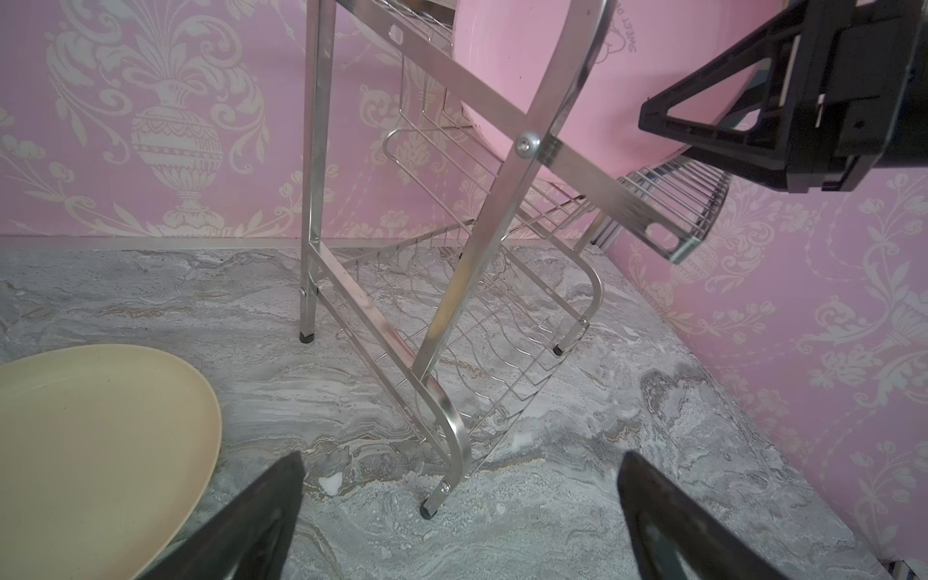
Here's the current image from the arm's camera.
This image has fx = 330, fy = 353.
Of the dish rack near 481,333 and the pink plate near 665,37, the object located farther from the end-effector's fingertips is the dish rack.
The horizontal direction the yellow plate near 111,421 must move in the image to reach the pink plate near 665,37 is right.
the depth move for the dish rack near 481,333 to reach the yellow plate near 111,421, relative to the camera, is closer
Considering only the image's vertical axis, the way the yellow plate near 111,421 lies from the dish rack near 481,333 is down.
